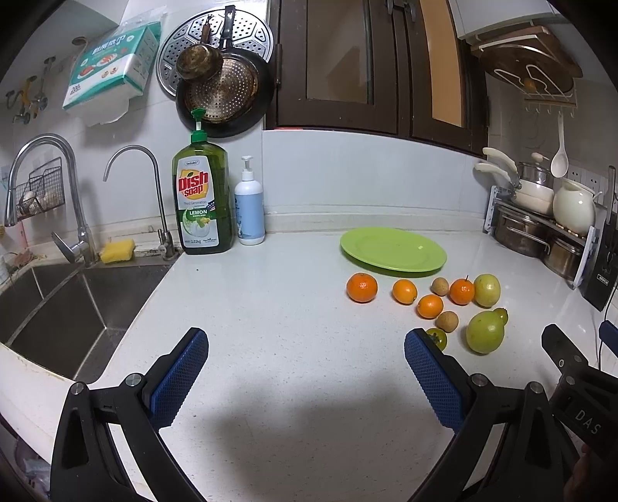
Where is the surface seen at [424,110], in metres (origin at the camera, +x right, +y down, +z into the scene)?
(0.356, -0.455, 0.539)

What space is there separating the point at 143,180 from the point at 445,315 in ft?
2.231

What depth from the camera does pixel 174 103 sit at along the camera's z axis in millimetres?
404

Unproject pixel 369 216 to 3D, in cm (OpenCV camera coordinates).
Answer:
(16.4, -11.7, 58.8)

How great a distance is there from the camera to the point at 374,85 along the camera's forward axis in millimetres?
504

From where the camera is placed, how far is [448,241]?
55.0cm

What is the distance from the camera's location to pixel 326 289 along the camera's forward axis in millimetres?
349

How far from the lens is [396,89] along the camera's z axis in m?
0.512

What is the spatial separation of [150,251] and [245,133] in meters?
0.357

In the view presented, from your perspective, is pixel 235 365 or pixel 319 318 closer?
pixel 235 365

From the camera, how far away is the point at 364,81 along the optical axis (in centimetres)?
50.8

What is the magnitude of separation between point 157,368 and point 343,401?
16.3cm

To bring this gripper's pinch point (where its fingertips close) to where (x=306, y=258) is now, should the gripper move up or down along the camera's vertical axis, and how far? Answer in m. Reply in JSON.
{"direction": "up", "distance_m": 0.041}

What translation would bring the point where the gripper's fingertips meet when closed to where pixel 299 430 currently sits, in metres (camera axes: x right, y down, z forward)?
(-0.005, 0.099, 0.023)

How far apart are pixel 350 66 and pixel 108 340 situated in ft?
3.175

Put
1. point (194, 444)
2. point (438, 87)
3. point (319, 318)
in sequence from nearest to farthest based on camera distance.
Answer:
point (194, 444) → point (319, 318) → point (438, 87)

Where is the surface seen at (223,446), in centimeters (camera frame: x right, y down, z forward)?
(-6.4, 14.2, 13.4)

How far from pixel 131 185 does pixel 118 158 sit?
8.9cm

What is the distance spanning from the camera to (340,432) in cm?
15.1

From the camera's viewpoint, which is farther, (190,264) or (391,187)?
(391,187)

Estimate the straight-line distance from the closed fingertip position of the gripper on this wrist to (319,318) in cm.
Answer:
16.1

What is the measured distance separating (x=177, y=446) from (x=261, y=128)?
572 mm

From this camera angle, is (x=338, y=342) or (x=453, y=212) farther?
(x=453, y=212)

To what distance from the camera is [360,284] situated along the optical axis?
0.305 meters

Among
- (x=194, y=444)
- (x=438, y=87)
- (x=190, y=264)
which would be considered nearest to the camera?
(x=194, y=444)

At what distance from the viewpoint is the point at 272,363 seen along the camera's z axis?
8.64 inches

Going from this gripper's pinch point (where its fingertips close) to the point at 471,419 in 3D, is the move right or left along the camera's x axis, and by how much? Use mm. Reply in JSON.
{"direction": "right", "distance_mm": 49}
